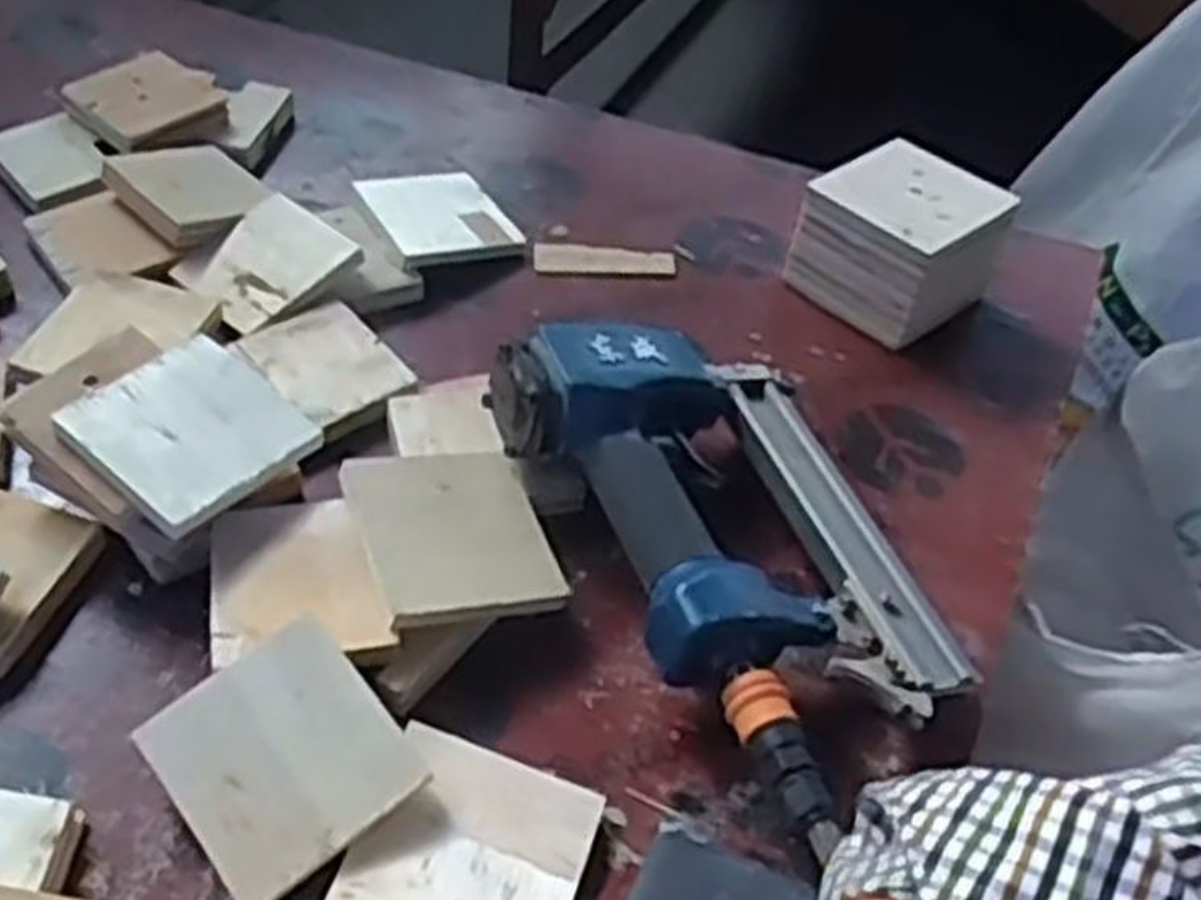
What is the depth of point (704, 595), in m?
0.555
